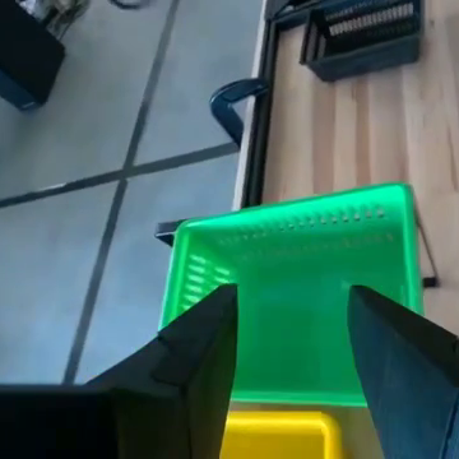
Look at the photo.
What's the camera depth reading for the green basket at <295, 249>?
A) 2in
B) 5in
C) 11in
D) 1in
C
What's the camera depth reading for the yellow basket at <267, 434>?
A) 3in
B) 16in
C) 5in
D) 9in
D
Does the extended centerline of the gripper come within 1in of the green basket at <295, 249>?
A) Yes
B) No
B
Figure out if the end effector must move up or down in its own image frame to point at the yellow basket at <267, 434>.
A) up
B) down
B
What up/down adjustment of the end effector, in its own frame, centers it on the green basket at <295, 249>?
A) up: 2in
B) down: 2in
B
